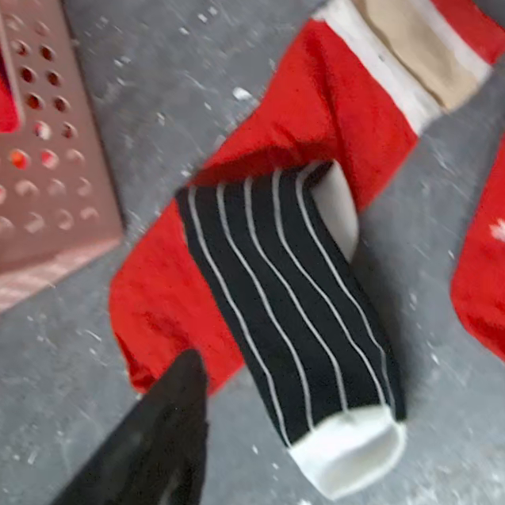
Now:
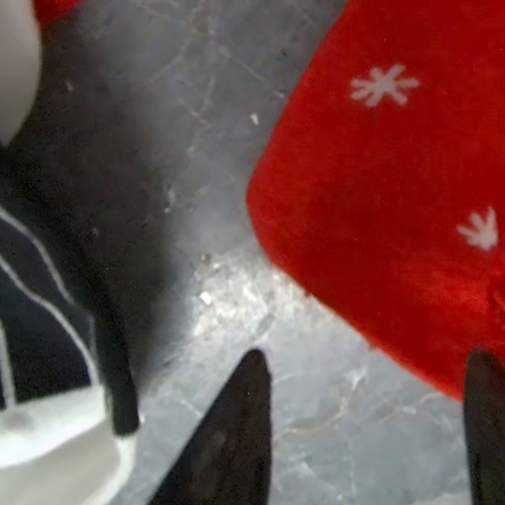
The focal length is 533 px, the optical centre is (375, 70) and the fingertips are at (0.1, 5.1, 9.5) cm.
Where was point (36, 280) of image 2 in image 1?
[358, 337]
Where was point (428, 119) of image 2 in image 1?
out of view
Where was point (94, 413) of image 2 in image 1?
[384, 419]
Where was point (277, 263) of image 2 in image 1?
[469, 332]
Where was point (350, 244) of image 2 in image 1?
out of view
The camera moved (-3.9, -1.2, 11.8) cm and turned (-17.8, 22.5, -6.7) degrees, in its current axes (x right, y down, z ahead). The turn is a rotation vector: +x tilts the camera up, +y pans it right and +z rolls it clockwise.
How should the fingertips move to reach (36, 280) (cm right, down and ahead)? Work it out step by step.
Match in image 1: (358, 337)
Lens distortion: small, but non-square pixels can throw off triangulation
Depth: about 10.1 cm
Right of the camera: about -6.4 cm
Down from the camera: about 3.7 cm
Offset = (right, down, depth) - fingertips = (-6.4, 3.7, 10.1) - (0.1, 5.1, 9.5) = (-6.5, -1.4, 0.6) cm
Would the fingertips close on that exact spot? no
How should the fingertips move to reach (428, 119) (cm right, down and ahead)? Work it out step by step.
Match in image 1: out of view, so can't triangulate
Depth: about 10.2 cm
Right of the camera = (x - centre x) * depth / focal length = (428 - 375) * 10.2 / 533 = 1.0 cm
Down from the camera = (y - centre y) * depth / focal length = (119 - 70) * 10.2 / 533 = 0.9 cm
Offset = (right, down, depth) - fingertips = (1.0, 0.9, 10.2) - (0.1, 5.1, 9.5) = (0.9, -4.2, 0.7) cm
Would the fingertips close on that exact spot? no
